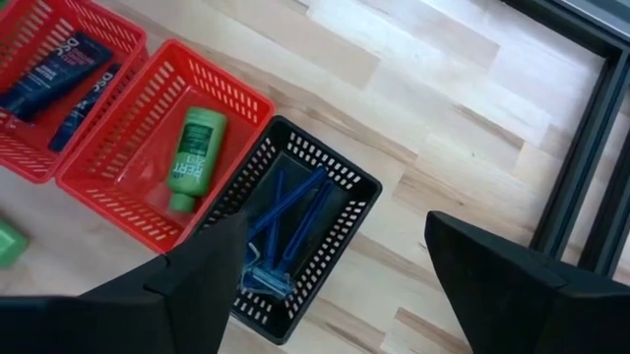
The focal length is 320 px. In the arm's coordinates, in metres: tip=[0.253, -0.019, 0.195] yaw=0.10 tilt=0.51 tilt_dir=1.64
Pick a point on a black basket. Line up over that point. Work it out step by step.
Black basket: pixel (287, 148)
Where the gripper would land: (319, 226)
Gap right in the image ~ -0.032 m
Gap up in the image ~ 0.076 m
Image right, in the arm's axes = (cos(yaw), sin(yaw)) = (cos(0.10), sin(0.10)) = (0.995, 0.100)
Image up, in the arm's axes = (-sin(yaw), cos(yaw)) = (-0.100, 0.995)
Move = gap right * image right + gap up * image up = -0.032 * (0.995, 0.100) + 0.076 * (-0.100, 0.995) = (-0.039, 0.072) m
New position = tip + move = (0.253, -0.019) + (-0.039, 0.072) = (0.214, 0.053) m
Distance to move = sqrt((-0.039)**2 + 0.072**2) = 0.082 m
Already lined up (within 0.02 m)? 0.082 >= 0.02, so no
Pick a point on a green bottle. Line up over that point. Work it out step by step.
Green bottle: pixel (204, 123)
Where the gripper would land: (319, 226)
Gap right in the image ~ -0.107 m
Gap up in the image ~ 0.093 m
Image right, in the arm's axes = (cos(yaw), sin(yaw)) = (cos(0.10), sin(0.10)) = (0.995, 0.100)
Image up, in the arm's axes = (-sin(yaw), cos(yaw)) = (-0.100, 0.995)
Move = gap right * image right + gap up * image up = -0.107 * (0.995, 0.100) + 0.093 * (-0.100, 0.995) = (-0.116, 0.082) m
New position = tip + move = (0.253, -0.019) + (-0.116, 0.082) = (0.137, 0.063) m
Distance to move = sqrt((-0.116)**2 + 0.082**2) = 0.142 m
Already lined up (within 0.02 m)? 0.142 >= 0.02, so no
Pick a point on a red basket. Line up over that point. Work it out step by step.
Red basket: pixel (114, 173)
Where the gripper would land: (319, 226)
Gap right in the image ~ -0.194 m
Gap up in the image ~ 0.049 m
Image right, in the arm's axes = (cos(yaw), sin(yaw)) = (cos(0.10), sin(0.10)) = (0.995, 0.100)
Image up, in the arm's axes = (-sin(yaw), cos(yaw)) = (-0.100, 0.995)
Move = gap right * image right + gap up * image up = -0.194 * (0.995, 0.100) + 0.049 * (-0.100, 0.995) = (-0.198, 0.029) m
New position = tip + move = (0.253, -0.019) + (-0.198, 0.029) = (0.055, 0.010) m
Distance to move = sqrt((-0.198)**2 + 0.029**2) = 0.200 m
Already lined up (within 0.02 m)? 0.200 >= 0.02, so no
